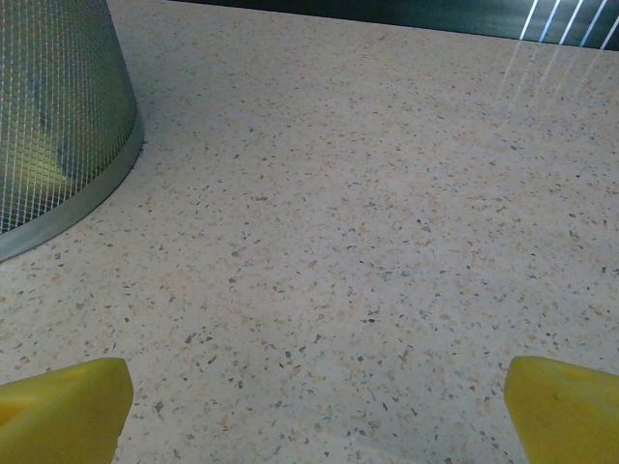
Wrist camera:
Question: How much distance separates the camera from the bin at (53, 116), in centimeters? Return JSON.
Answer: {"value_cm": 18.3}

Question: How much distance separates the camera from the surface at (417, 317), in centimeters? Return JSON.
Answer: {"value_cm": 18.5}

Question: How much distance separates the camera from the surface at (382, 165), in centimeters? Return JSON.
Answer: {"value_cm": 25.6}

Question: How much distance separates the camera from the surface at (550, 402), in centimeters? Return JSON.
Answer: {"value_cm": 7.8}

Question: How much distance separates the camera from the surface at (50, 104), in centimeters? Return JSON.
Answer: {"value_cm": 17.9}

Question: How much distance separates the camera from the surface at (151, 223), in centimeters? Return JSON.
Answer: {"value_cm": 22.6}

